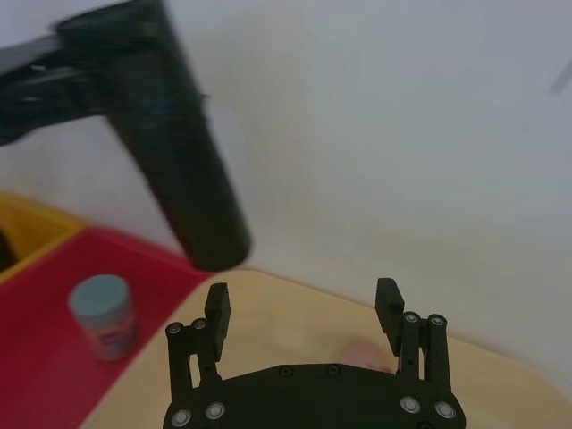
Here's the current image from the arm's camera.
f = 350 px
Let me check the distance from pixel [244, 155] to pixel [450, 402].
A) 8 cm B) 45 cm C) 14 cm D) 25 cm
=> D)
Let me check the distance from pixel [552, 222] to pixel [260, 31].
A) 49 cm B) 102 cm C) 24 cm D) 210 cm
=> C)
Let me check the distance from pixel [518, 318] to pixel [331, 384].
A) 97 cm B) 50 cm C) 25 cm
=> C)
the depth at pixel [331, 384]?
A) 10 cm B) 7 cm C) 15 cm
=> A)
which of pixel [244, 155] and pixel [450, 402] does the camera see from farther away
A) pixel [244, 155] B) pixel [450, 402]
=> A)
Can you tell how far pixel [260, 31] is from the camera?
A) 13 cm B) 24 cm C) 7 cm
=> B)
Tell me which of pixel [140, 189] and pixel [518, 318] sits nearer to the lens.
A) pixel [518, 318] B) pixel [140, 189]
=> A)
